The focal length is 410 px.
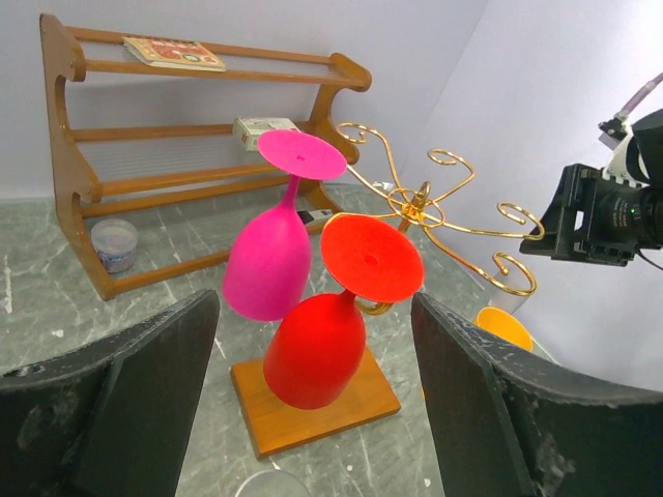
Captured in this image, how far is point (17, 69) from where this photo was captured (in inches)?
21.08

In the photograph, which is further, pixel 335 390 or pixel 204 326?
pixel 335 390

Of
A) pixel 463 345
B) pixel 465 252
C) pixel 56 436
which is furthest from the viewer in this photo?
pixel 465 252

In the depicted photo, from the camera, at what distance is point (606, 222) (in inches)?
16.37

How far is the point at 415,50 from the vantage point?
2.830 ft

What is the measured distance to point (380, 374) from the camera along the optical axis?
1.957ft

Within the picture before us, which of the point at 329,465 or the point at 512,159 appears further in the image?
the point at 512,159

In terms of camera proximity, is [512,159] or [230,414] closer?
[230,414]

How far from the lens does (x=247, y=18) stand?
2.107 ft

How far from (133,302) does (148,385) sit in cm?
53.2

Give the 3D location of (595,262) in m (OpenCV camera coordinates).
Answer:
(0.297, 0.013, 0.450)

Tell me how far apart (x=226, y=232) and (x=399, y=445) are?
0.459 m

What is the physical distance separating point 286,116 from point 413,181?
432mm

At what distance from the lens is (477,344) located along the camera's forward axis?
0.098 metres

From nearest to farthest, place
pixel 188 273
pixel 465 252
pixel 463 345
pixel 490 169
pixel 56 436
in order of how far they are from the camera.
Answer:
pixel 56 436 → pixel 463 345 → pixel 188 273 → pixel 490 169 → pixel 465 252

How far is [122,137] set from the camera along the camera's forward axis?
591mm

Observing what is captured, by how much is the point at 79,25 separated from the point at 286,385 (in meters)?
0.549

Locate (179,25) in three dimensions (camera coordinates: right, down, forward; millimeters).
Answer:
(-225, -337, 599)

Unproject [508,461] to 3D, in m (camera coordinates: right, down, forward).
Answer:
(0.033, 0.039, 0.074)

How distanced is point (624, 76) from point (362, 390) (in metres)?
0.696

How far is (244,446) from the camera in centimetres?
47.4

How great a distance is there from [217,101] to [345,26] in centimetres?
27.7

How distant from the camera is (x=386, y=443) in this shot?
538 mm
